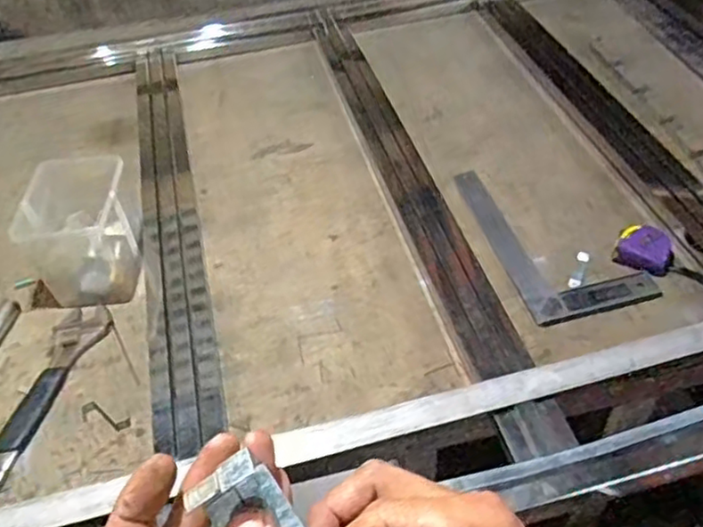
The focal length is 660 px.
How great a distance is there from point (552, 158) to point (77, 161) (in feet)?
2.481

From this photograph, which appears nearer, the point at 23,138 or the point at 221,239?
the point at 221,239

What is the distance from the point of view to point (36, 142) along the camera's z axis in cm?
125.0

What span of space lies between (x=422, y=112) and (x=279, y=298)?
0.502 m

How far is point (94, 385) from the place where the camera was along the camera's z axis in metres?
0.864

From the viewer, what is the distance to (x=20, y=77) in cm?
138.7

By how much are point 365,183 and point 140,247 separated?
373 mm

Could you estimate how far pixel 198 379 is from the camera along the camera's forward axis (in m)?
0.852

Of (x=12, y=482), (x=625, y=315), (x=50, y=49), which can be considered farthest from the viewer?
(x=50, y=49)

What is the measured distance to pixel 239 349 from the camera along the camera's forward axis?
893 mm

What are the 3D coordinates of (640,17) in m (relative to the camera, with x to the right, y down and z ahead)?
(0.618, -0.527, 1.390)

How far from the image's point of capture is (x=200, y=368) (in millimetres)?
867

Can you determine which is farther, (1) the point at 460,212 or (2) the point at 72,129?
(2) the point at 72,129

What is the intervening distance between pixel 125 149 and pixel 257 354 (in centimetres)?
54.2

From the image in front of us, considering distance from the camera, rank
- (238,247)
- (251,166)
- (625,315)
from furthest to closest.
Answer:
(251,166)
(238,247)
(625,315)

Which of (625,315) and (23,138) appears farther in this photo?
(23,138)

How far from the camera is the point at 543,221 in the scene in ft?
3.303

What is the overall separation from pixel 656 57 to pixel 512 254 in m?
0.660

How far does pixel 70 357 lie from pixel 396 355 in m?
0.438

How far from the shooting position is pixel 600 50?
1.271 meters

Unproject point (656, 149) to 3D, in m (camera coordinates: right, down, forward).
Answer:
(0.509, -0.190, 1.084)

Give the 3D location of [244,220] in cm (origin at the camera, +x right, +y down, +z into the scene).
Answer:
(-17.3, -7.0, 106.9)

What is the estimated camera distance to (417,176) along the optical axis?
1.083 meters
